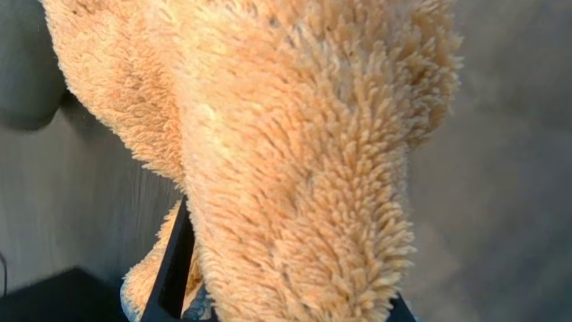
Operator: is the spot at pixel (236, 229) closer than 3 inches to the camera
Robot: Yes.
Operator: Report the depth value at the spot at pixel (508, 162). (Unit: inches) Tell me briefly.
Robot: About 9.2 inches from the camera.
Operator: Measure the spot at pixel (45, 249) to the spot at pixel (523, 225), straight line. (Unit: inches) Answer in a sentence.
Robot: It comes to 31.2 inches.
Operator: What depth would a depth sensor at the camera report for the spot at pixel (242, 227), in inches? Tell me briefly.
Robot: About 2.4 inches from the camera.
Operator: The spot at pixel (295, 257): less than 5 inches from camera?
Robot: Yes.
Operator: depth of the spot at pixel (558, 124)
(Unit: inches) Tell me briefly.
Robot: Around 8.5 inches.
